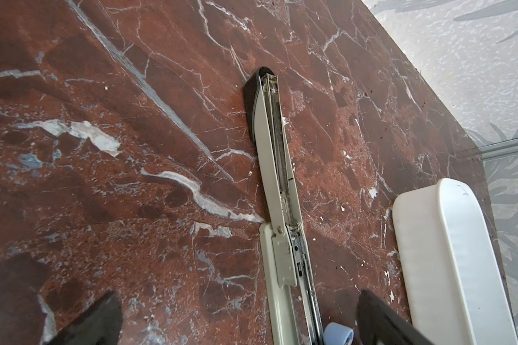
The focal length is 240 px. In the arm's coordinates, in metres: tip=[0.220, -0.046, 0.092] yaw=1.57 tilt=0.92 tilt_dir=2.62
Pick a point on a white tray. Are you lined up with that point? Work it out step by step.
White tray: at (460, 313)
Where the gripper would land, going straight down: (166, 282)
Gap right in the picture ≈ 0.294 m
Gap up in the picture ≈ -0.044 m
Picture right, in the arm's axes = (cos(yaw), sin(yaw)) = (cos(1.57), sin(1.57)) = (0.001, 1.000)
Picture up, in the arm's axes = (-sin(yaw), cos(yaw)) = (-1.000, 0.001)
Move = gap right * picture right + gap up * picture up = 0.294 * (0.001, 1.000) + (-0.044) * (-1.000, 0.001) = (0.044, 0.294) m
Target = tip + move = (0.220, -0.046) + (0.044, 0.294) = (0.264, 0.248) m
Distance to move = sqrt(0.044^2 + 0.294^2) = 0.297 m
Lined up (within 0.02 m)? 0.297 >= 0.02, so no
